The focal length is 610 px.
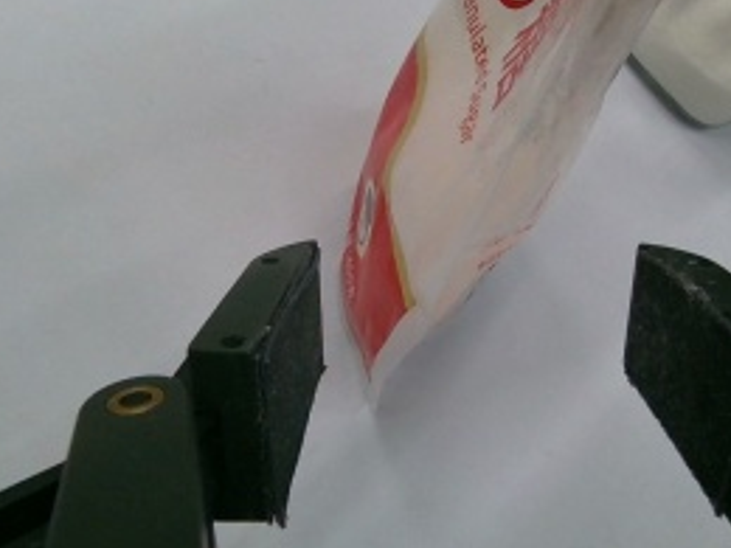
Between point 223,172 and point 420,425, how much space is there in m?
0.107

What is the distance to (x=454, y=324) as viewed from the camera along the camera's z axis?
201mm

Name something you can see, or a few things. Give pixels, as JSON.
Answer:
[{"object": "pouch", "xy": [496, 96]}]

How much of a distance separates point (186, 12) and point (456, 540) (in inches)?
8.45

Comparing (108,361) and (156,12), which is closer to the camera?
(108,361)

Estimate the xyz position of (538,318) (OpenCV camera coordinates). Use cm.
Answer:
(6.1, 1.6, 20.9)

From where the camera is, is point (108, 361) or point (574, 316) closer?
point (108, 361)

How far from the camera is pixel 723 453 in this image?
75mm

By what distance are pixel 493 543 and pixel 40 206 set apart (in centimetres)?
16.8

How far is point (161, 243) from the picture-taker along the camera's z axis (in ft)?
0.640

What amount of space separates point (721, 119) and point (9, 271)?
28.0 centimetres

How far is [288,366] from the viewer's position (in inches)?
3.42

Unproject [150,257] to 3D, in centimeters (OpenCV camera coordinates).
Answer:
(-6.5, -0.5, 19.2)

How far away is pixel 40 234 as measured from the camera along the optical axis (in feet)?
0.622

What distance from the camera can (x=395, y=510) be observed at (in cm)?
17.0

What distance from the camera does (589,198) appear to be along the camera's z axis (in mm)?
240

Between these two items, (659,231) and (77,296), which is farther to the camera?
(659,231)

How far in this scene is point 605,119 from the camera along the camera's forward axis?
26.3 centimetres
